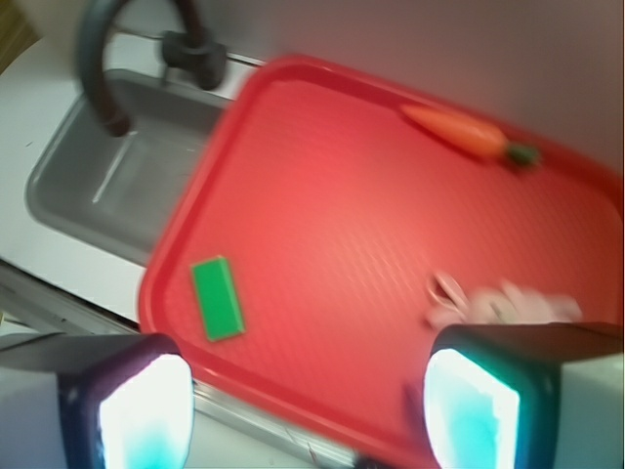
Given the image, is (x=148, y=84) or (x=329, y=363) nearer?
(x=329, y=363)

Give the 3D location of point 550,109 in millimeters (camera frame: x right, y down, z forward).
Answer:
(229, -117, 270)

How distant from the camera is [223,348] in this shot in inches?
10.03

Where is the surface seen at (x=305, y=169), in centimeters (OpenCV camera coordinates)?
(0.7, -6.3, 29.1)

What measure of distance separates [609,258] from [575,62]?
17.5cm

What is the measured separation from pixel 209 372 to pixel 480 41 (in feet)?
1.115

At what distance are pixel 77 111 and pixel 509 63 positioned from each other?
0.410 meters

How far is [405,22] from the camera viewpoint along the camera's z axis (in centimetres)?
25.7

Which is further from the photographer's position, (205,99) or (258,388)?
(205,99)

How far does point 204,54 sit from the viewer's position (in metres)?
0.292

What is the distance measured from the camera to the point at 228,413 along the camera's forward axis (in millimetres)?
243

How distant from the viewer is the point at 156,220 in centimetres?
28.8

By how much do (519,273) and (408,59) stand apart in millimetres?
212

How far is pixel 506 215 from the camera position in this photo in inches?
10.89

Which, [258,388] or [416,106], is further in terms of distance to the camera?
[416,106]

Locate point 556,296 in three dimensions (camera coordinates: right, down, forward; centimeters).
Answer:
(22.0, 4.9, 25.8)

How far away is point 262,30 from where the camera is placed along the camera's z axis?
30.8 cm

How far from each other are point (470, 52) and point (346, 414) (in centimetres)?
31.1

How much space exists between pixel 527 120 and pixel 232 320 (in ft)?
1.056

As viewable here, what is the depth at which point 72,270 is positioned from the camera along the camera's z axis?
27.7cm

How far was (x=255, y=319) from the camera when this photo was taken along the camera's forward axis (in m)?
0.260
